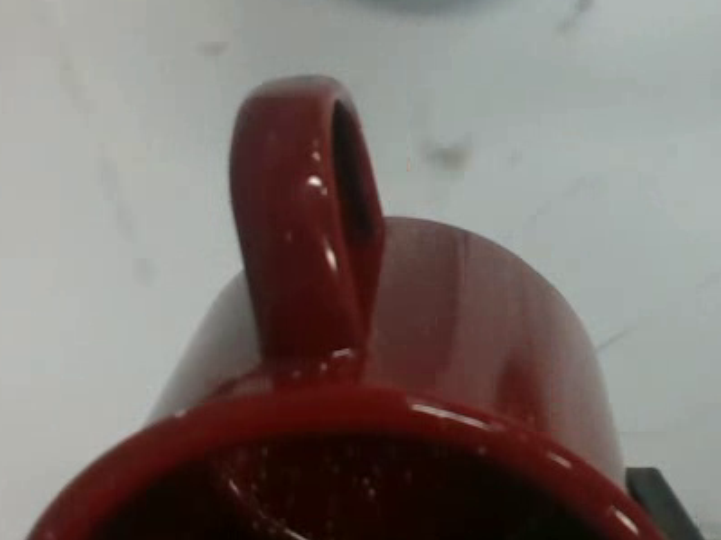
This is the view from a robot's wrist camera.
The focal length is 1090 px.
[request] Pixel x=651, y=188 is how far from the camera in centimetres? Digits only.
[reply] 44.3
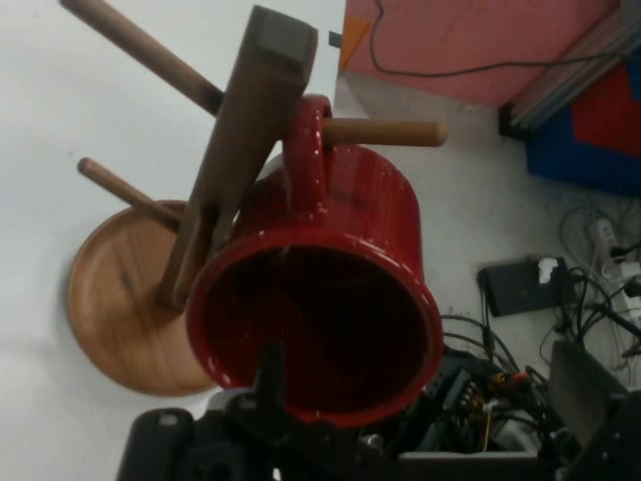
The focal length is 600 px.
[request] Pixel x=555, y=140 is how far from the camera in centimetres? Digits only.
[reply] 130.4
